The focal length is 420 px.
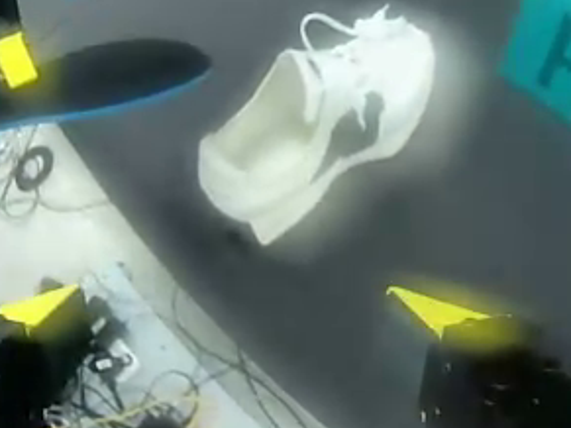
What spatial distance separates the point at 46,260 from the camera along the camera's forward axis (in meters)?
1.269

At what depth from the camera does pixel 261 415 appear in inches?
38.11

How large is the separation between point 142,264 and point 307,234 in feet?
3.093

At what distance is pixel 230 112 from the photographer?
1.492 feet

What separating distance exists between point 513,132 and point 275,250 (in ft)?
0.920

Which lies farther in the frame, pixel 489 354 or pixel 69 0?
pixel 69 0

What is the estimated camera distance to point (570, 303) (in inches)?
12.84

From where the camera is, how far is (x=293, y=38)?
48.2cm

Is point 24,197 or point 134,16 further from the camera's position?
point 24,197

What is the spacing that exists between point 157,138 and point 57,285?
3.399 feet

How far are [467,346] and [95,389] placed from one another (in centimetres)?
113.1

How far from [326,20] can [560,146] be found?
0.321 m

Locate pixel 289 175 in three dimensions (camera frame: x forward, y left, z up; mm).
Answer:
(334, -3, 31)

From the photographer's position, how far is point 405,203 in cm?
38.9

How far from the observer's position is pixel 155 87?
255 millimetres

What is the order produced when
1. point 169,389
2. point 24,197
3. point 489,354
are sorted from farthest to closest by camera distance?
point 24,197
point 169,389
point 489,354

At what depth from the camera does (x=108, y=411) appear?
0.943m

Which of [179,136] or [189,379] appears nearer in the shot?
[179,136]

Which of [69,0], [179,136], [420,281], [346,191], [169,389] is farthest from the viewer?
[169,389]

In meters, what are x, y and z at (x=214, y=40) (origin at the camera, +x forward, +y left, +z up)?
(0.502, 0.091, 0.226)

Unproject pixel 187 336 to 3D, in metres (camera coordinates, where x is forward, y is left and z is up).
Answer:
(1.072, 0.256, -0.339)

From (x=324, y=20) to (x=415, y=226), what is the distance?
280 mm

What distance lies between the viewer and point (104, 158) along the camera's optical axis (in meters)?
0.459
